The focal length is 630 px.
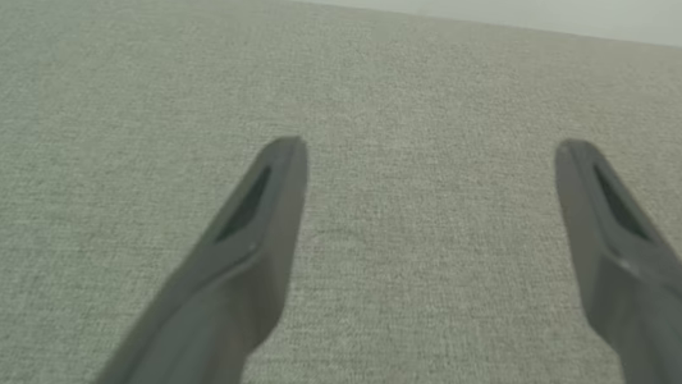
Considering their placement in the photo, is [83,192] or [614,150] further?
[614,150]

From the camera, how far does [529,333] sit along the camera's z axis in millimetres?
218

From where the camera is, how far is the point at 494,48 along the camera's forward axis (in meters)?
0.39

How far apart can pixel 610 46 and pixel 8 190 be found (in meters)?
0.37

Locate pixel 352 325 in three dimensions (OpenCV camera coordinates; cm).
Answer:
(0.4, 4.4, 21.5)

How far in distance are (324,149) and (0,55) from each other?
0.18 metres

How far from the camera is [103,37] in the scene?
345 millimetres

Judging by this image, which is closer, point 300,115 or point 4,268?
point 4,268

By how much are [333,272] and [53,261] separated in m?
0.09

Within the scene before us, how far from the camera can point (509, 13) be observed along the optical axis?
60.6cm

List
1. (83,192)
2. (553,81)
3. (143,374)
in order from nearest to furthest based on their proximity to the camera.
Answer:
1. (143,374)
2. (83,192)
3. (553,81)

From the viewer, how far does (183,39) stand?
0.35 meters

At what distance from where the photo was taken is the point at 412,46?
1.217 feet

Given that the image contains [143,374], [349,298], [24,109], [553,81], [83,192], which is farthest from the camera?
[553,81]

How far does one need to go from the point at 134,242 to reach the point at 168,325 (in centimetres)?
16.5

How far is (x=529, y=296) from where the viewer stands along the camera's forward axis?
0.23 m

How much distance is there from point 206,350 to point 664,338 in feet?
0.17

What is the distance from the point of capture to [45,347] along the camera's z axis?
0.664ft

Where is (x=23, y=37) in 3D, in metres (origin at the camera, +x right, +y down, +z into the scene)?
(-0.169, -0.083, 0.338)

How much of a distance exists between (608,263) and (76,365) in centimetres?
16.8

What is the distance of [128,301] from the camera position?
21.5 cm

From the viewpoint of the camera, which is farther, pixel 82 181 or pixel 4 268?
pixel 82 181

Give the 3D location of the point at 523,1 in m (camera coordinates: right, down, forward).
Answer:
(0.185, -0.191, 0.600)
